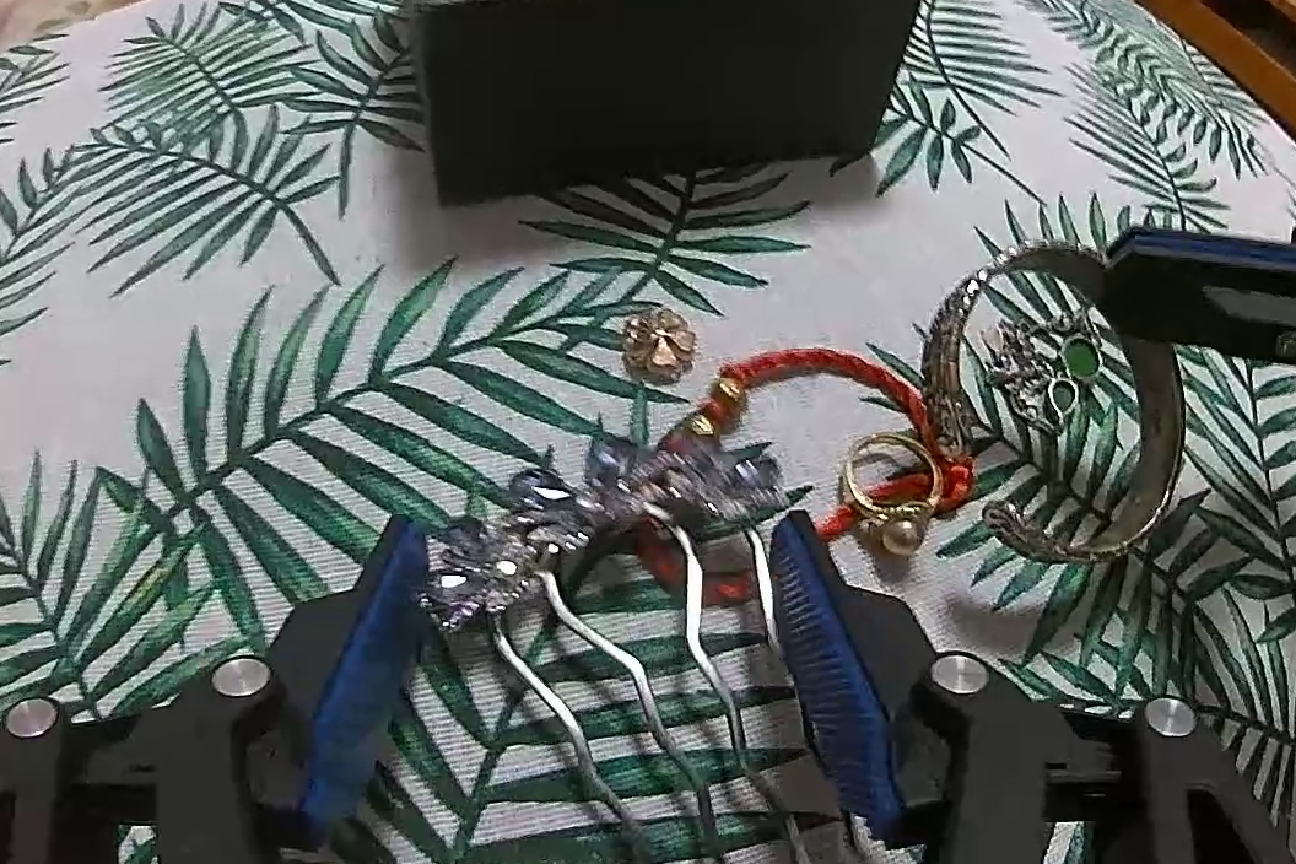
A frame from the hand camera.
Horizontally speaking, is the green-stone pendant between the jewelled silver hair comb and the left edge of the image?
no
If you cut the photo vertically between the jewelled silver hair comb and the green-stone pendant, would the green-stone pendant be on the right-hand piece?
yes
